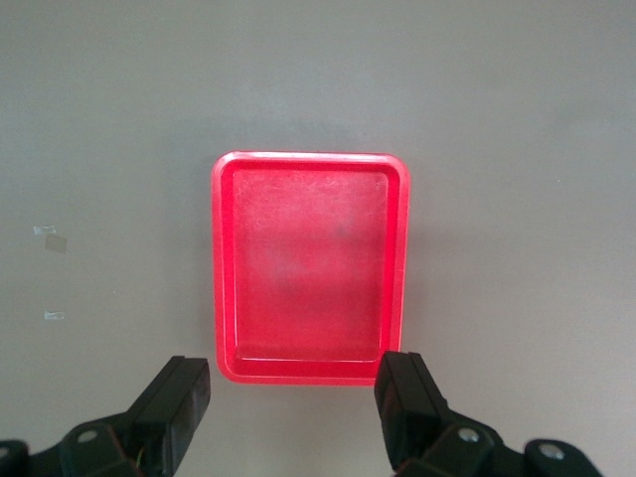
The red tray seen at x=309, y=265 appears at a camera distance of 22.1 inches.
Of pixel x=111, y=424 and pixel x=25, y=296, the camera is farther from pixel x=25, y=296.
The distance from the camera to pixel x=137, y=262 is 22.2 inches.
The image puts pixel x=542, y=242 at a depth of 21.8 inches.
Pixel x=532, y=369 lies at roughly 23.1 inches from the camera.
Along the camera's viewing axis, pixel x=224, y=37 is 20.0 inches out.
